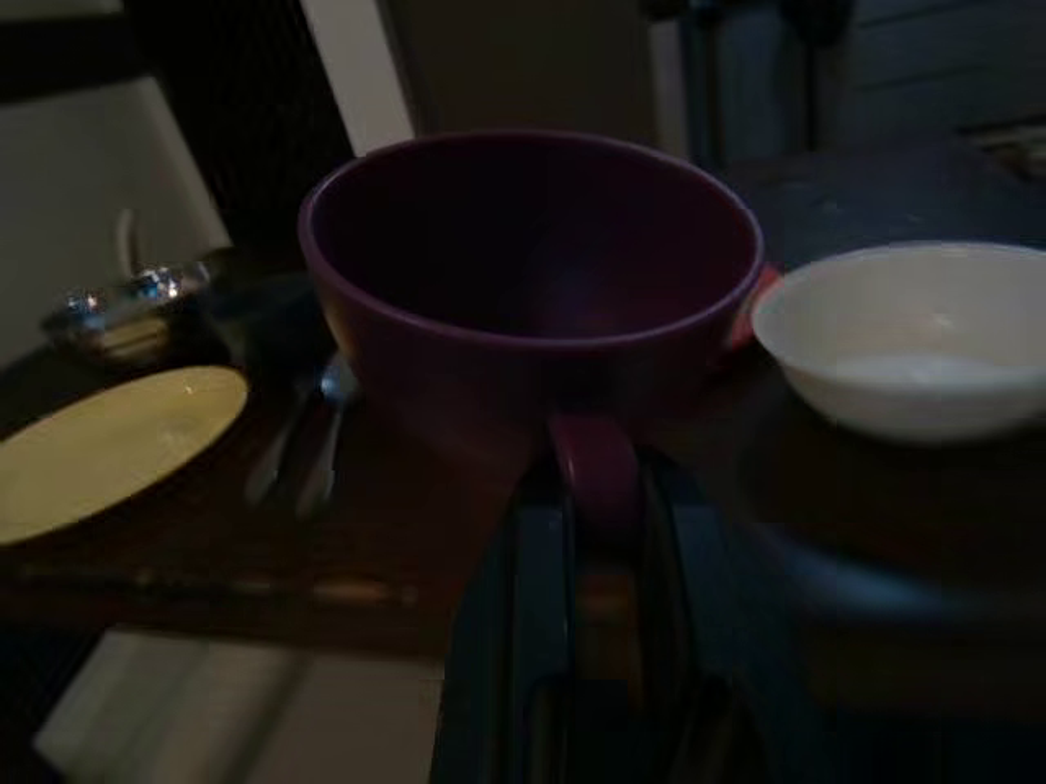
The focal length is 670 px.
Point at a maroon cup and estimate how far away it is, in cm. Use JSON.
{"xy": [531, 289], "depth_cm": 17.7}
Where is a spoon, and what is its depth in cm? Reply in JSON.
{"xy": [339, 387], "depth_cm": 44.3}
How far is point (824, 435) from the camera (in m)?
0.322
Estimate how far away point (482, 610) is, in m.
0.074
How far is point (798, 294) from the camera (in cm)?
35.9
